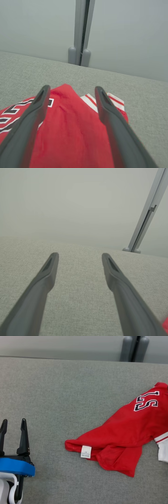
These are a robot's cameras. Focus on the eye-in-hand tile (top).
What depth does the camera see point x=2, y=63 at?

26.2 cm

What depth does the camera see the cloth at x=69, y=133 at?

12.4 cm

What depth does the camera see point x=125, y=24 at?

42.7 cm

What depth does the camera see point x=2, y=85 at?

21.1 cm

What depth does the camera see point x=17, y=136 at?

5.9 cm

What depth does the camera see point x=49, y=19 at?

45.5 cm

